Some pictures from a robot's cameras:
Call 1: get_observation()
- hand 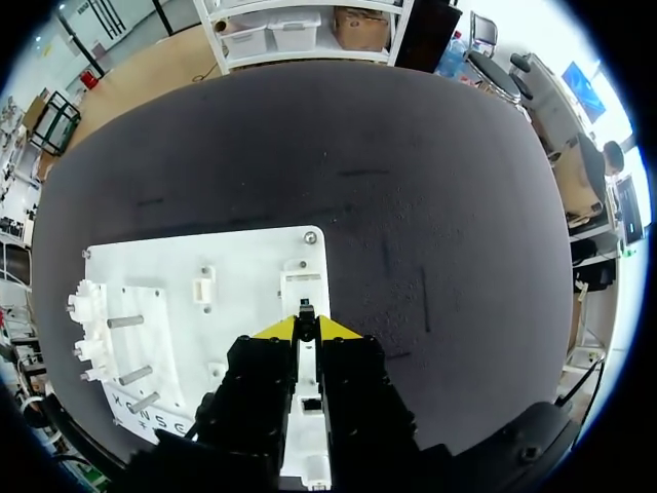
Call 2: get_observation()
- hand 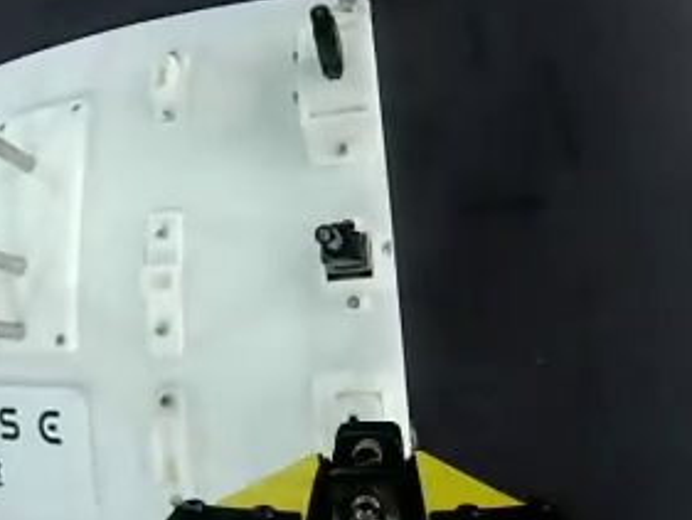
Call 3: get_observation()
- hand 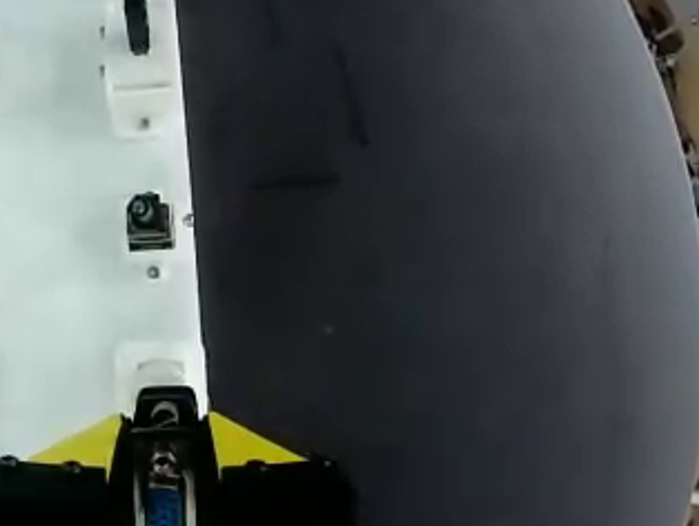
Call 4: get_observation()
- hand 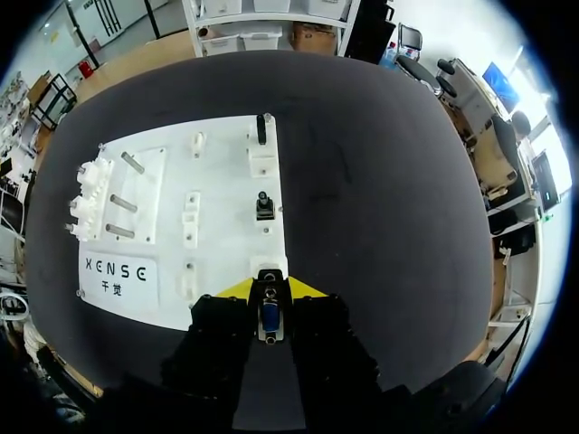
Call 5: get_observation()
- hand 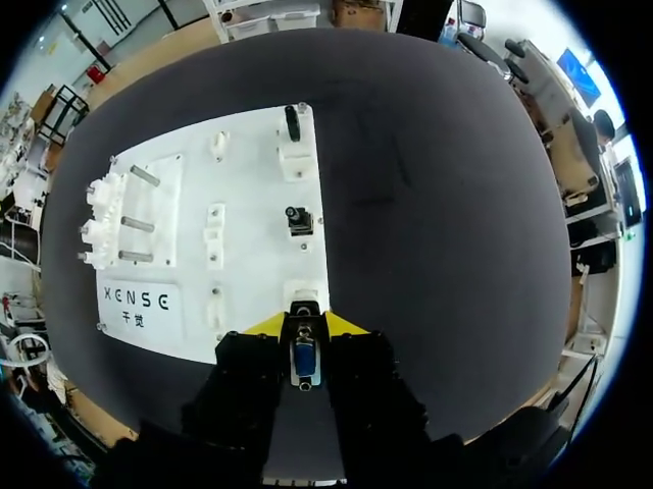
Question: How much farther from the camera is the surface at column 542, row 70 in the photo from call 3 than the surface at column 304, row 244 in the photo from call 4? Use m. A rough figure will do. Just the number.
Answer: 0.09

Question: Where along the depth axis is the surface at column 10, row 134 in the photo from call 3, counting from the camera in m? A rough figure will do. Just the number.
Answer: 0.15

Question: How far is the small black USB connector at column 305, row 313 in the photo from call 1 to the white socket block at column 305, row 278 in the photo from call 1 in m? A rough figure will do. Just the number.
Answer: 0.03

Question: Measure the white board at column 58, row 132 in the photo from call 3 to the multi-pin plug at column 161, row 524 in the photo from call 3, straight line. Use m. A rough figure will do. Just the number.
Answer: 0.16

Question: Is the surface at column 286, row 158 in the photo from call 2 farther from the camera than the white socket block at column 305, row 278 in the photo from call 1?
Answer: Yes

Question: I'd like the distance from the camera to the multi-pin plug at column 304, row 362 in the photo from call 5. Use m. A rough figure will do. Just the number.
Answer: 0.09

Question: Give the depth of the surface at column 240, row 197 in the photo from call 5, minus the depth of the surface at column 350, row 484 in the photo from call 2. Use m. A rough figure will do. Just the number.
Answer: 0.08

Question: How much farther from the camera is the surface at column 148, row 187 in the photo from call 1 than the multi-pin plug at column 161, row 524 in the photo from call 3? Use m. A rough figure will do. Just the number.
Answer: 0.09

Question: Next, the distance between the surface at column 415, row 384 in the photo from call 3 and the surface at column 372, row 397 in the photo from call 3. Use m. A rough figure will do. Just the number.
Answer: 0.02

